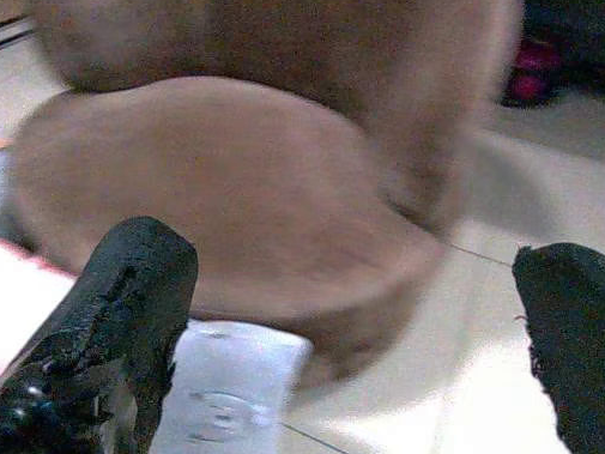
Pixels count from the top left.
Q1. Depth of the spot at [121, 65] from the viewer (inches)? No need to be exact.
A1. 36 inches

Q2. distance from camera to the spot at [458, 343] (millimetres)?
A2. 980 millimetres

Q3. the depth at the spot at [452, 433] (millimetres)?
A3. 858 millimetres

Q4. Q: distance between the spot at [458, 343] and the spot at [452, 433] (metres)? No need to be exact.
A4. 0.18 metres

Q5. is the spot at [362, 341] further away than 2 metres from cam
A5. No

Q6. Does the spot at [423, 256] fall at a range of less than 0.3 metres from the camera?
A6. No

